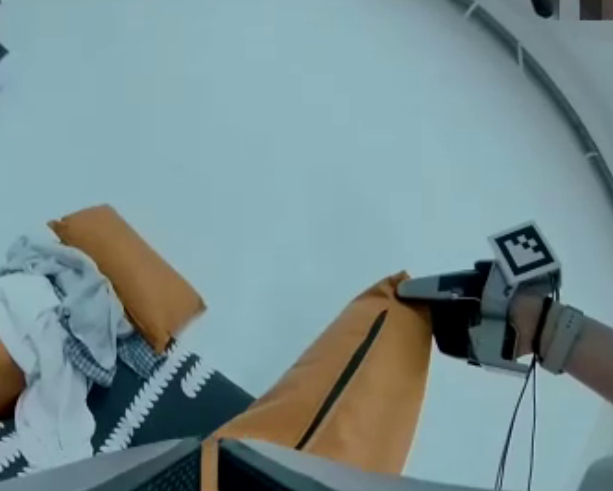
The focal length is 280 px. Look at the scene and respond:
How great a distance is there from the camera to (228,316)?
0.64m

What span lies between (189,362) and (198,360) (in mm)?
25

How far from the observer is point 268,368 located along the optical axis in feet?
2.12

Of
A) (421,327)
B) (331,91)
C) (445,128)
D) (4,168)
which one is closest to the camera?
(421,327)

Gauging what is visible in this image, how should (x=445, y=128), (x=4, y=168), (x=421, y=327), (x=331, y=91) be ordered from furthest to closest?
(x=445, y=128) > (x=331, y=91) > (x=4, y=168) > (x=421, y=327)

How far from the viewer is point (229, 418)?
20.24 inches

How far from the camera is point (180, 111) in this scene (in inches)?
28.13

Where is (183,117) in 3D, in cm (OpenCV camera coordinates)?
(-31.5, -37.3, 71.4)

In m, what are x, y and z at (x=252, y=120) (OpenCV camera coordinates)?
(-0.137, -0.356, 0.775)

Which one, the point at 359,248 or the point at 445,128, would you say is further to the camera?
the point at 445,128

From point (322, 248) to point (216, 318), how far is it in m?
0.33

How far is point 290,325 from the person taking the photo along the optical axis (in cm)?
68.8

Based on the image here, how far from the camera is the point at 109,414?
391 mm

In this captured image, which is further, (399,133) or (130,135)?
(399,133)

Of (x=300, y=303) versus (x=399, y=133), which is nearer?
(x=300, y=303)

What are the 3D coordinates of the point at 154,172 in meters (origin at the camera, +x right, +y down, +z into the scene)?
(-0.379, -0.206, 0.653)

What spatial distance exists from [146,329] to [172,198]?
1.171 ft

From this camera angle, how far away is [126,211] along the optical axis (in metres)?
0.61

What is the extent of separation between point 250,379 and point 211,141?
0.64m

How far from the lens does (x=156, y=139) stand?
0.68m

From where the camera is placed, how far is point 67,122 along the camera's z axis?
602mm

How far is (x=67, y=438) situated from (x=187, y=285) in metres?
0.40

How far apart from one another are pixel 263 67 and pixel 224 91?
0.525 feet
